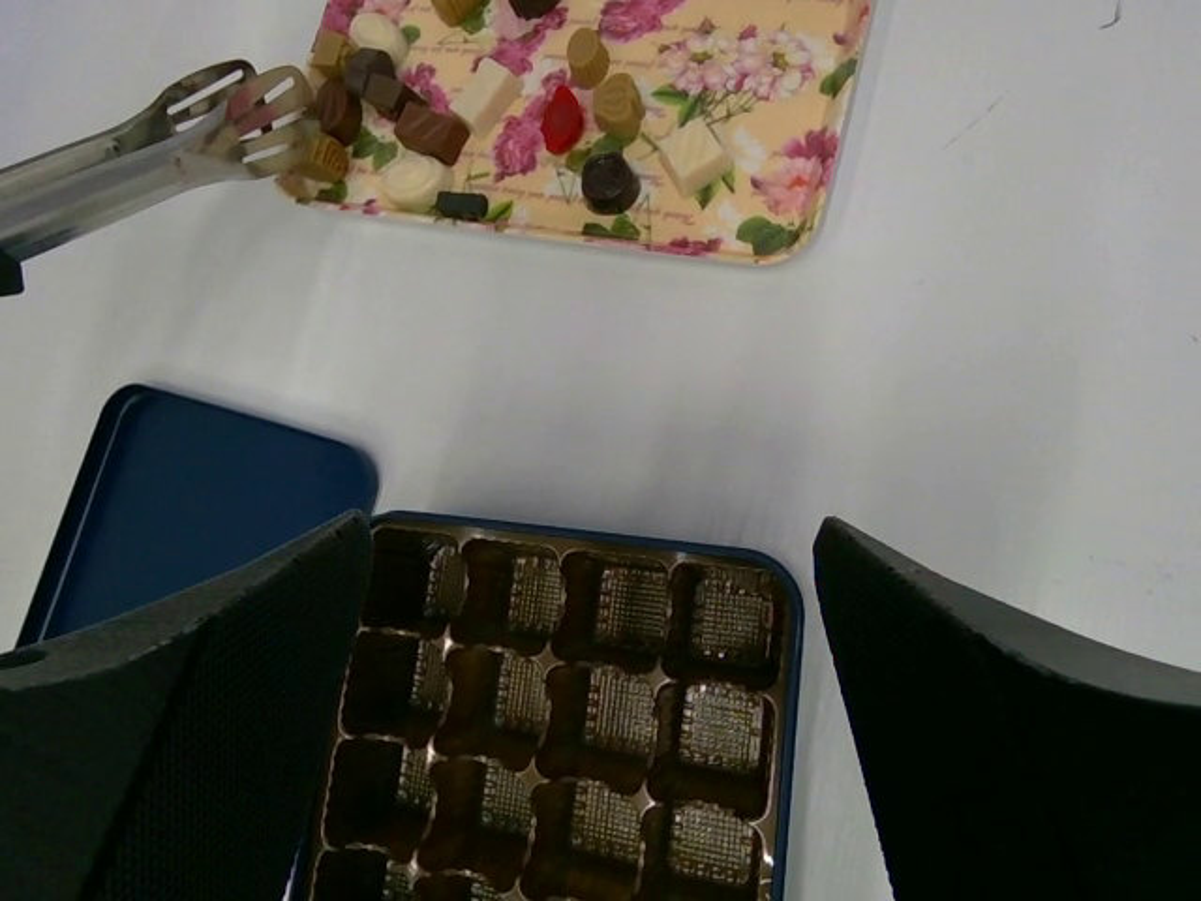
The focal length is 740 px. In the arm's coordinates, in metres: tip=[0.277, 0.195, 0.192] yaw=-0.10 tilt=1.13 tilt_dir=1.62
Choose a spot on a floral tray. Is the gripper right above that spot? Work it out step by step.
Floral tray: pixel (760, 70)
Going straight down, the gripper lands at: (706, 578)
Gap right in the image ≈ 0.029 m
Gap up in the image ≈ 0.238 m
Image right, in the arm's axes = (cos(yaw), sin(yaw)) = (cos(-0.10), sin(-0.10)) = (0.995, -0.100)
Image up, in the arm's axes = (-sin(yaw), cos(yaw)) = (0.100, 0.995)
Move = gap right · image right + gap up · image up = 0.029 · (0.995, -0.100) + 0.238 · (0.100, 0.995) = (0.053, 0.234) m
Goal = tip + move = (0.277, 0.195) + (0.053, 0.234) = (0.330, 0.429) m
Distance to move = √(0.053² + 0.234²) = 0.240 m
Lined up (within 0.02 m)? 0.240 ≥ 0.02, so no
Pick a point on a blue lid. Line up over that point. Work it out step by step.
Blue lid: pixel (190, 488)
Going straight down, the gripper lands at: (706, 578)
Gap right in the image ≈ -0.285 m
Gap up in the image ≈ 0.052 m
Image right, in the arm's axes = (cos(yaw), sin(yaw)) = (cos(-0.10), sin(-0.10)) = (0.995, -0.100)
Image up, in the arm's axes = (-sin(yaw), cos(yaw)) = (0.100, 0.995)
Move = gap right · image right + gap up · image up = -0.285 · (0.995, -0.100) + 0.052 · (0.100, 0.995) = (-0.278, 0.080) m
Goal = tip + move = (0.277, 0.195) + (-0.278, 0.080) = (-0.001, 0.275) m
Distance to move = √((-0.278)² + 0.080²) = 0.289 m
Lined up before the move (within 0.02 m)? 0.289 ≥ 0.02, so no
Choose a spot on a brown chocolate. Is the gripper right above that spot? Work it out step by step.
Brown chocolate: pixel (340, 111)
Going straight down, the gripper lands at: (706, 578)
Gap right in the image ≈ -0.191 m
Gap up in the image ≈ 0.249 m
Image right, in the arm's axes = (cos(yaw), sin(yaw)) = (cos(-0.10), sin(-0.10)) = (0.995, -0.100)
Image up, in the arm's axes = (-sin(yaw), cos(yaw)) = (0.100, 0.995)
Move = gap right · image right + gap up · image up = -0.191 · (0.995, -0.100) + 0.249 · (0.100, 0.995) = (-0.165, 0.267) m
Goal = tip + move = (0.277, 0.195) + (-0.165, 0.267) = (0.112, 0.462) m
Distance to move = √((-0.165)² + 0.267²) = 0.314 m
Lined up (within 0.02 m)? 0.314 ≥ 0.02, so no
